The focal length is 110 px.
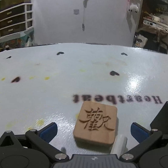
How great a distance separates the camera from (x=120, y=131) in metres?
0.174

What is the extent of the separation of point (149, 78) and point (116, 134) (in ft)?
0.740

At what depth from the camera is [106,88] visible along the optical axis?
0.863 ft

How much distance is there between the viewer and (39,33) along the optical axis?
3.564 feet

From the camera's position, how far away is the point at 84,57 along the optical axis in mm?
386

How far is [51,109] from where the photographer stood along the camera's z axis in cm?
21.2

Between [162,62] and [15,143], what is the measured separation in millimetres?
553

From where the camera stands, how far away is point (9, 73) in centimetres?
31.7

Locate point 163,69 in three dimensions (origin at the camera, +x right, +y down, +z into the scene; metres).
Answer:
(0.307, -0.066, 0.362)

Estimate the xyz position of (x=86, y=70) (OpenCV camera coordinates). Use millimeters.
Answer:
(7, -39, 322)

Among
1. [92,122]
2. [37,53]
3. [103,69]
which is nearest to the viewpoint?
[92,122]

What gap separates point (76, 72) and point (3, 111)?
213 mm

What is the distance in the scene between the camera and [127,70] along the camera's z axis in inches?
13.11

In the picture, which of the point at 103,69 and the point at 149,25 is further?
the point at 149,25

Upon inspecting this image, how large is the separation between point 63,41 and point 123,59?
919mm

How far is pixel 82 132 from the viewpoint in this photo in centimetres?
15.5

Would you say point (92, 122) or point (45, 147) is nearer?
point (45, 147)
